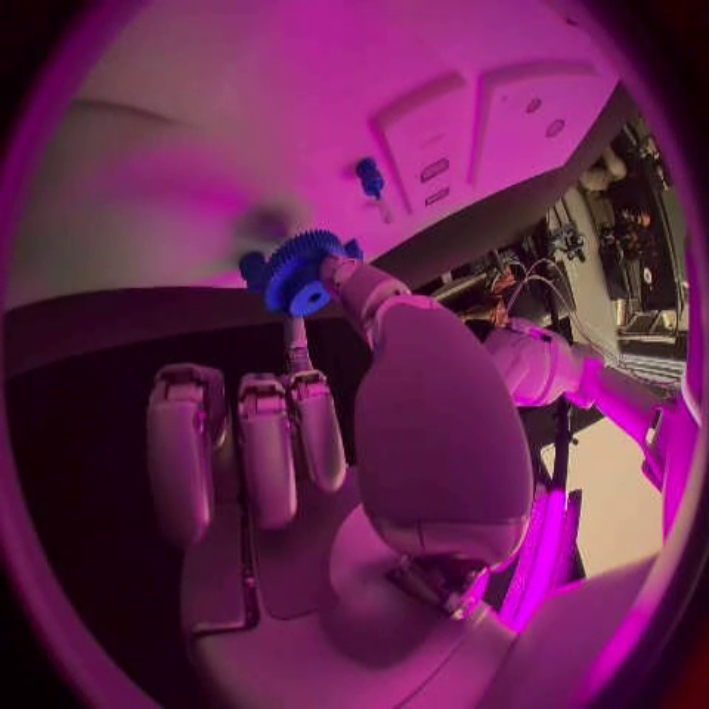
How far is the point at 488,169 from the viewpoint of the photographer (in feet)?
0.405

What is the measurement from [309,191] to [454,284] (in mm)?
1515

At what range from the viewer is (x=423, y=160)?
0.105 m

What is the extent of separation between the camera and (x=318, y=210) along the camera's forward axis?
0.434 ft

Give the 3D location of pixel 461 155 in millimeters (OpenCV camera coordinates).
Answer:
(85, -120, 107)

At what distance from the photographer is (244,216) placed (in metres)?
0.104

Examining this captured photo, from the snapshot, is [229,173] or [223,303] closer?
[229,173]

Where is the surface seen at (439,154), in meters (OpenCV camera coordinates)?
(0.062, -0.110, 0.102)

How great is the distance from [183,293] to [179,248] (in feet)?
0.214

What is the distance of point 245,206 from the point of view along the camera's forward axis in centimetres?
9.8

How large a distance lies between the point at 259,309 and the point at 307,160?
21.3 cm

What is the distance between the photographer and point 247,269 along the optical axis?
0.139 metres

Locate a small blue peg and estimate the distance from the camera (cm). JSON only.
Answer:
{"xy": [370, 177], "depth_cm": 10.5}

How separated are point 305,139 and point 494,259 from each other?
4.519 ft

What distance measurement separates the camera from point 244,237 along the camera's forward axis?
0.121m

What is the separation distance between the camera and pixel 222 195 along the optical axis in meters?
0.082

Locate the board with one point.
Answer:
(223, 120)

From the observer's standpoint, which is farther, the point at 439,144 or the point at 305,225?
the point at 305,225

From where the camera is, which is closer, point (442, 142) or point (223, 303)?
point (442, 142)
